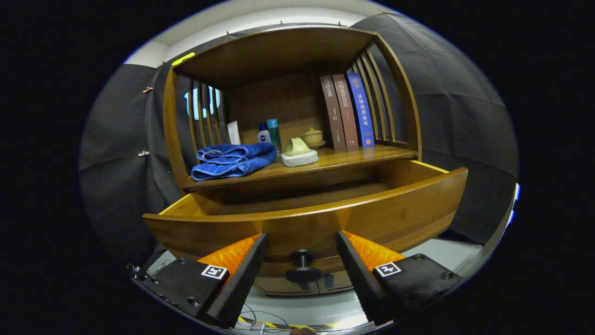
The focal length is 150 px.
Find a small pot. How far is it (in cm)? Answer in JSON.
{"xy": [310, 136], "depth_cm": 48.0}
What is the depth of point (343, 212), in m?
0.145
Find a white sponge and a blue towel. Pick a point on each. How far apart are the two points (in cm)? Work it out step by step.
White sponge: at (307, 158), depth: about 29.4 cm
Blue towel: at (230, 159), depth: about 30.9 cm
Gap in the image plane: about 16.7 cm
Depth gap = 30.9 - 29.4 = 1.5 cm
Straight-line distance = sqrt(gap in the image plane^2 + depth gap^2) = sqrt(16.7^2 + 1.5^2) = 16.8 cm
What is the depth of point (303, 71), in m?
0.482
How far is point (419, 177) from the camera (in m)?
0.232
